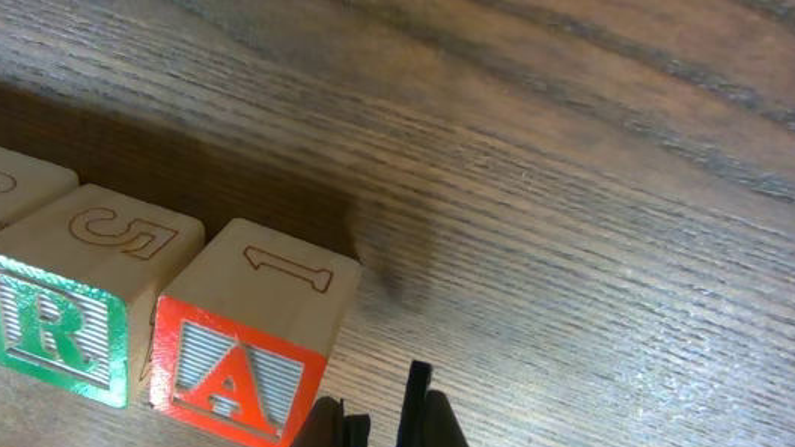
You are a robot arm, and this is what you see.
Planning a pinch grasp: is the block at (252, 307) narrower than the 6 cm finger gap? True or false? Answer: True.
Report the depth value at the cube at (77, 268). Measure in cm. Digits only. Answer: 8.6
